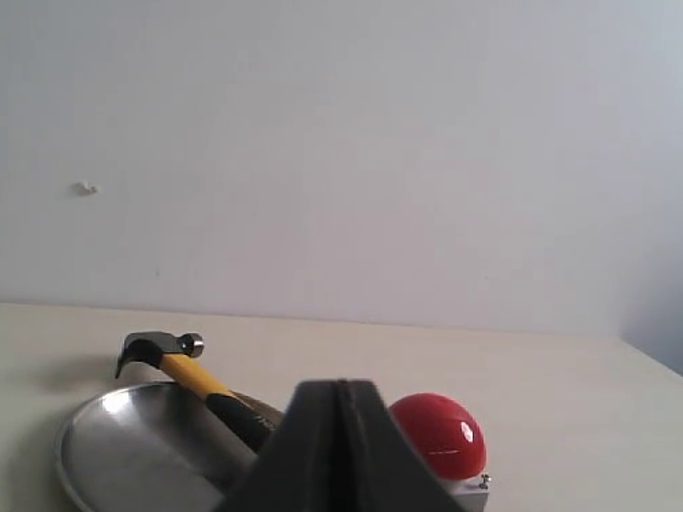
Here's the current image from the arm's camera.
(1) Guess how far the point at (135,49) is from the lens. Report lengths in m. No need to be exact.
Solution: That's 0.60 m.
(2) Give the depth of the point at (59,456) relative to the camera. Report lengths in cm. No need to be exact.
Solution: Approximately 44 cm.
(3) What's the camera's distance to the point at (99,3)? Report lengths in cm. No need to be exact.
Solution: It's roughly 57 cm from the lens.
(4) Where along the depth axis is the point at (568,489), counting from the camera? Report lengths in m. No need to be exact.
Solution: 0.63 m, roughly.
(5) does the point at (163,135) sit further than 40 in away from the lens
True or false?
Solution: False
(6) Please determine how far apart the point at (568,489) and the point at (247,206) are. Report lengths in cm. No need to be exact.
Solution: Straight line: 42 cm.
